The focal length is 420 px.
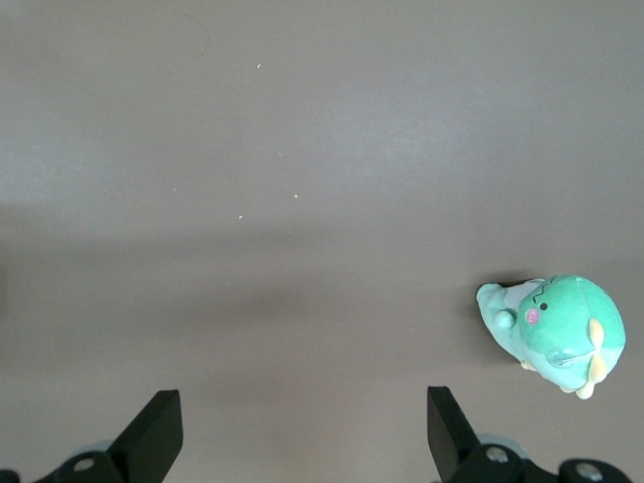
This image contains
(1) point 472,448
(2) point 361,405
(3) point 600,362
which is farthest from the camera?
(2) point 361,405

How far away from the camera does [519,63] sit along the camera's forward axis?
547mm

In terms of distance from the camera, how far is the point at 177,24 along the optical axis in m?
0.555

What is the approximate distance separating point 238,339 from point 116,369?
0.193 m

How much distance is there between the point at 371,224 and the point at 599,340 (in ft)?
0.988

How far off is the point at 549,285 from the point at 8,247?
722 millimetres

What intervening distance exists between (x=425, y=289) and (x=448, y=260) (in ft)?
0.172

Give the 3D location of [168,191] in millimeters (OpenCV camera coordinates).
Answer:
(-215, -69, 589)

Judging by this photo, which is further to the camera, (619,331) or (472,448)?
(619,331)

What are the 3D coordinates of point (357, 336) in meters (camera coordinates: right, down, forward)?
(0.052, 0.139, 0.611)

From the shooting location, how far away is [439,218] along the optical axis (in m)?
0.582

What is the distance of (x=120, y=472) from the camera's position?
11.2 centimetres

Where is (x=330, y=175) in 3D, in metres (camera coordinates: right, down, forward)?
(0.012, -0.091, 0.578)

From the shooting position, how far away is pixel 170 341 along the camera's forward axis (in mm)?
622

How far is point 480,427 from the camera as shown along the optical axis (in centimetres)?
62.6

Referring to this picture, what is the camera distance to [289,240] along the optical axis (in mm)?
593

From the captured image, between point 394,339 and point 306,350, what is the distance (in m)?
0.131

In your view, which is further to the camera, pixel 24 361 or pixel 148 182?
pixel 24 361

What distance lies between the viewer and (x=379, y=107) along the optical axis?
0.562 metres

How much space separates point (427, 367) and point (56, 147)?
613mm

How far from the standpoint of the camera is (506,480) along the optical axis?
0.094 meters

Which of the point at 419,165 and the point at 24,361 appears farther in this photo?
the point at 24,361

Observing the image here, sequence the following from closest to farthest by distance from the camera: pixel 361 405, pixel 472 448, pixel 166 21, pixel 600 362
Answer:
1. pixel 472 448
2. pixel 600 362
3. pixel 166 21
4. pixel 361 405
